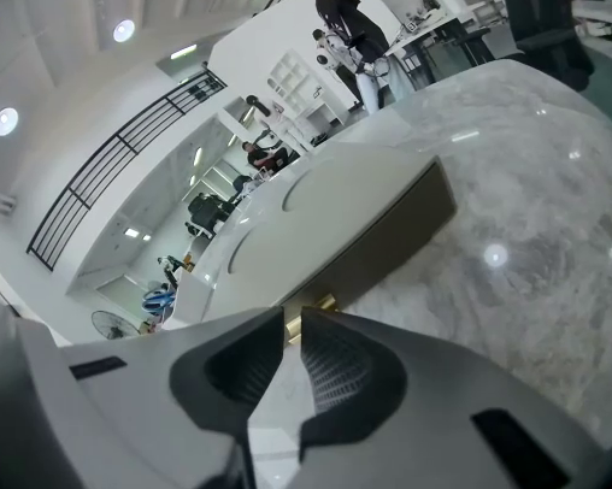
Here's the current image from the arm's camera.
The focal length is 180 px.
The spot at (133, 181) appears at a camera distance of 8.4ft.
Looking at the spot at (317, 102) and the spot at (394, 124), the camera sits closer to the spot at (394, 124).
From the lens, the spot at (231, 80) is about 10.5ft away.
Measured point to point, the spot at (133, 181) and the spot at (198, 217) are 6.0ft apart.
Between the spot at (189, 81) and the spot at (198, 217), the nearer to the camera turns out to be the spot at (198, 217).
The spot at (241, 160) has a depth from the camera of 22.9ft.
